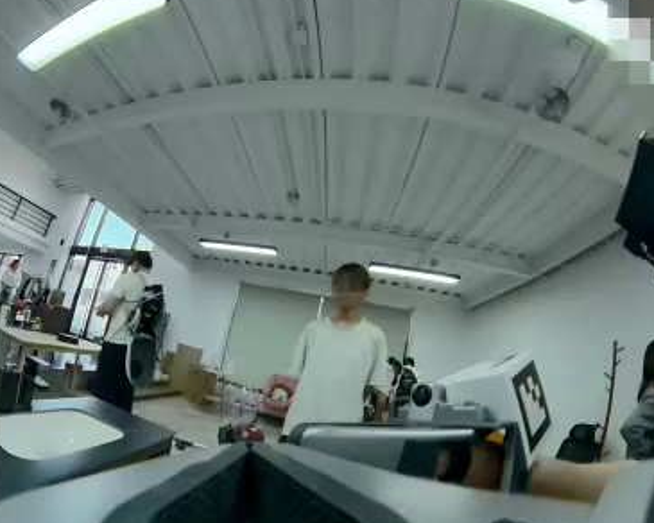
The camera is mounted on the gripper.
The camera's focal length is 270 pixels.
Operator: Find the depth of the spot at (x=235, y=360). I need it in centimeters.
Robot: 435.2 cm
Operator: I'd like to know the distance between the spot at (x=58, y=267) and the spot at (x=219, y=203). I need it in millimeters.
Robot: 4833 mm
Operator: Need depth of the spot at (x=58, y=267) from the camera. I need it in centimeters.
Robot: 420.9 cm
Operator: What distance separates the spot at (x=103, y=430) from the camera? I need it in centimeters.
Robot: 54.8 cm
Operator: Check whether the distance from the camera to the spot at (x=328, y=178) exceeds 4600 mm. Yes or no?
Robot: no
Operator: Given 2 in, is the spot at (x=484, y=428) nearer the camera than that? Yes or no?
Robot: no
